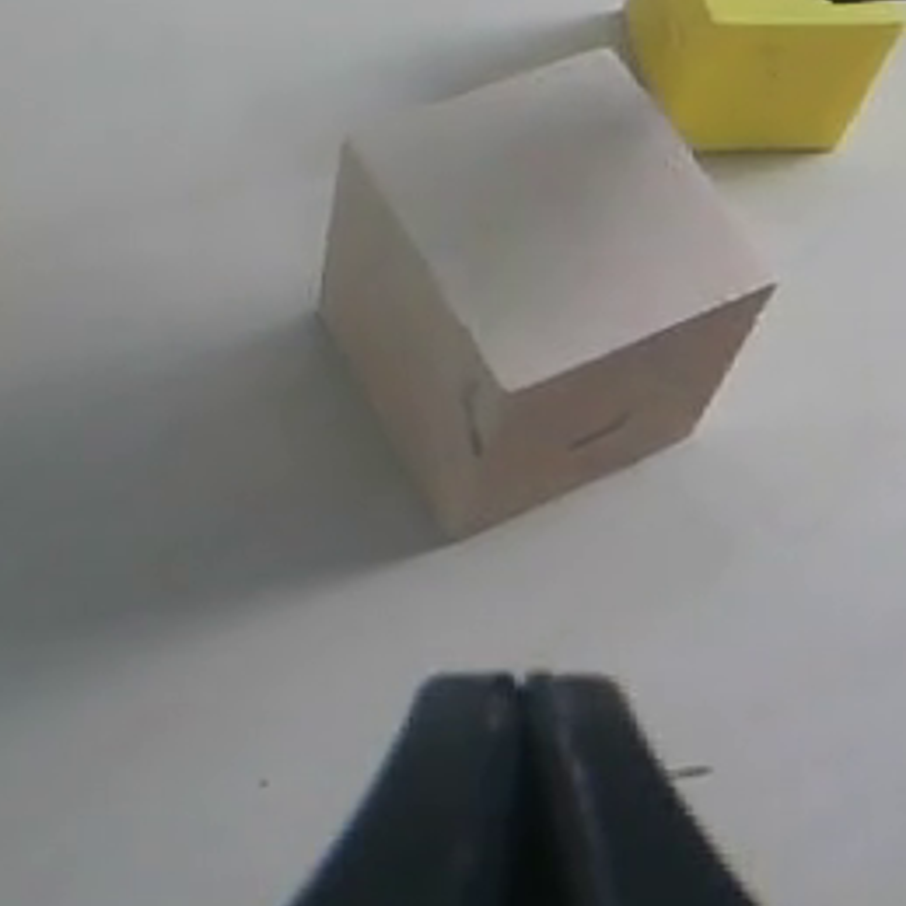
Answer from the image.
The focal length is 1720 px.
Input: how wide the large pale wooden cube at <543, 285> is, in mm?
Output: ~106 mm.
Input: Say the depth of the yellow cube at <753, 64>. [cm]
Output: ~49.9 cm.
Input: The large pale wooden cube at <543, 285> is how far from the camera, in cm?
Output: ~39.9 cm.
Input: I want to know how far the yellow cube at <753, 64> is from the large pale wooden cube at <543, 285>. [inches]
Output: ~5.3 in.
